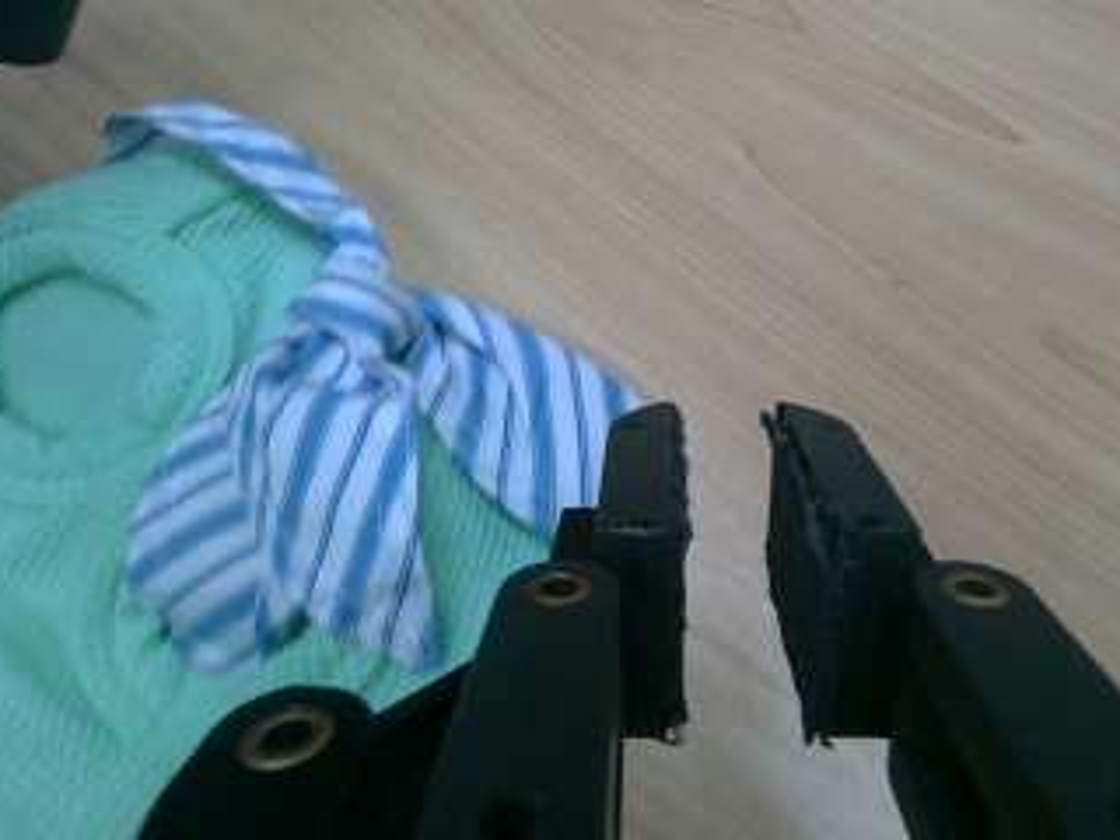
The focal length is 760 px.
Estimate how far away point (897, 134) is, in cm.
20.8
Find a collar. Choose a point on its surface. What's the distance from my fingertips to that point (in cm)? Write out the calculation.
Where the fingertips would meet: at (720, 463), depth ≈ 11.2 cm
Collar: at (355, 435), depth ≈ 14.0 cm
Forward = object depth − fingertip depth = 14.0 − 11.2 = 2.8 cm
Right of the fingertips ≈ -6.5 cm
Down from the fingertips ≈ -0.3 cm
Distance = √(forward² + right² + down²) = √(2.8² + (-6.5)² + (-0.3)²) = 7.1 cm
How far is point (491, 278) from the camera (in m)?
0.186
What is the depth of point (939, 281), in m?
0.185
